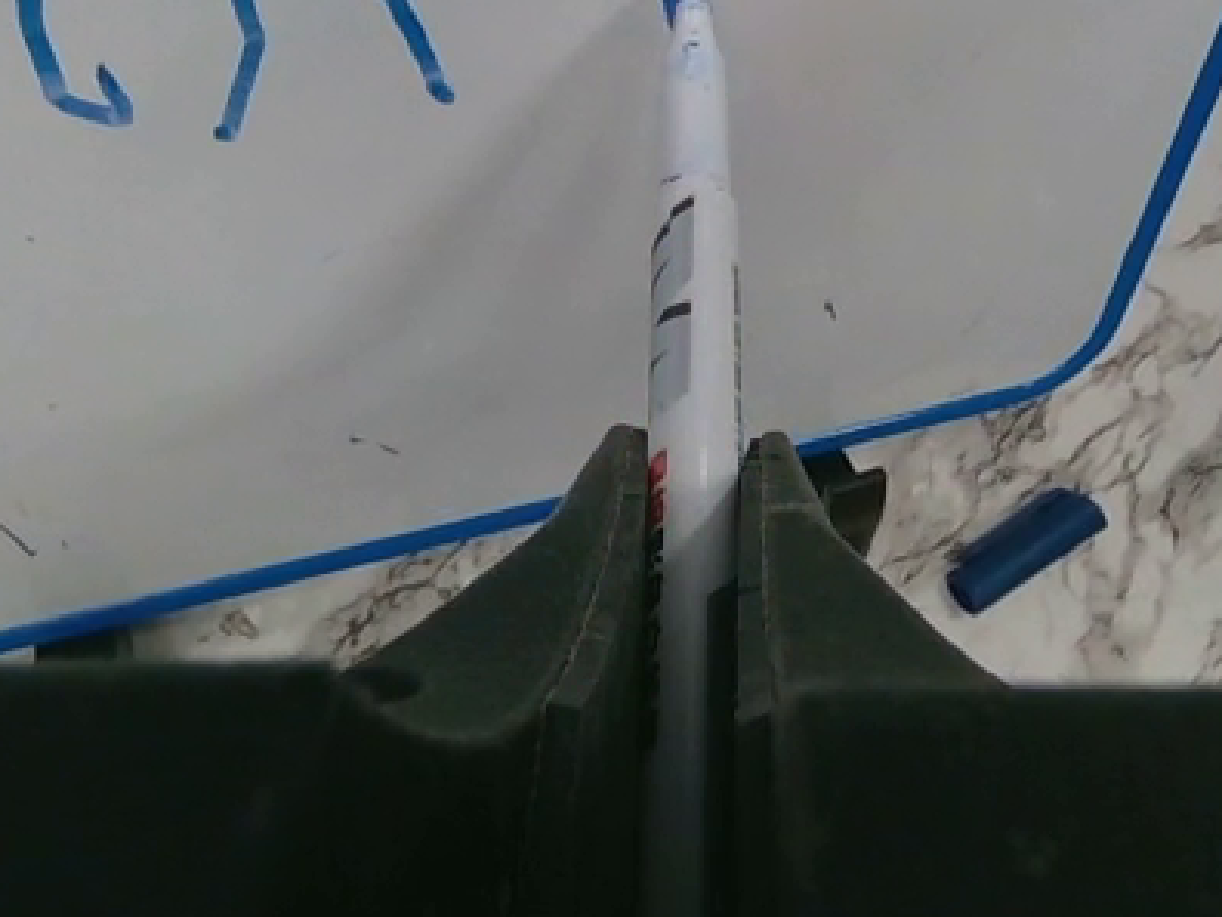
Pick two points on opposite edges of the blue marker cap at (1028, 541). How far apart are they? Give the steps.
Real span ≈ 4.2 cm
Edge pixels: (954, 594), (1090, 498)
Span in pixels = √((1090 - 954)² + (594 - 498)²) = 166 px
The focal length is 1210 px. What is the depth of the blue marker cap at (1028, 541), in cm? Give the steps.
Depth = focal length × real span / span in pixels = 1210 × 4.2 / 166 = 30.6 cm
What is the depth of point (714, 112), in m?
0.143
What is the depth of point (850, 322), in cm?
22.5
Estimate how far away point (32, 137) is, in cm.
14.5
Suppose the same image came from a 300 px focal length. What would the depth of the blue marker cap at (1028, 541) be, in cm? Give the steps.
Depth = focal length × real span / span in pixels = 300 × 4.2 / 166 = 7.6 cm
